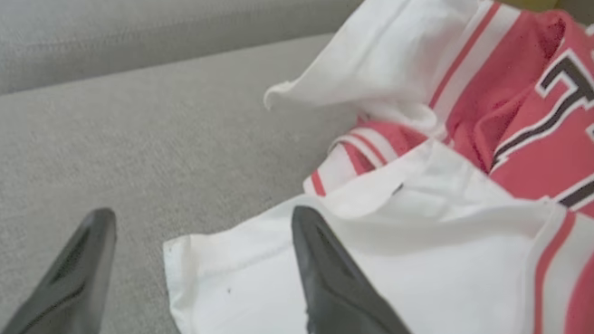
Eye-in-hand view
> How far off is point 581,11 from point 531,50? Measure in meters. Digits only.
0.701
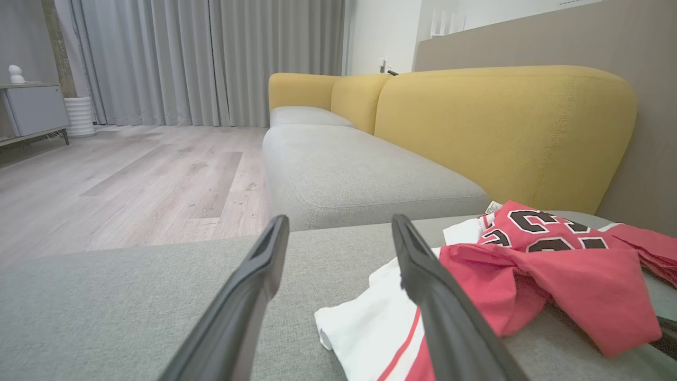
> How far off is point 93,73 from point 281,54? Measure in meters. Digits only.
2.065
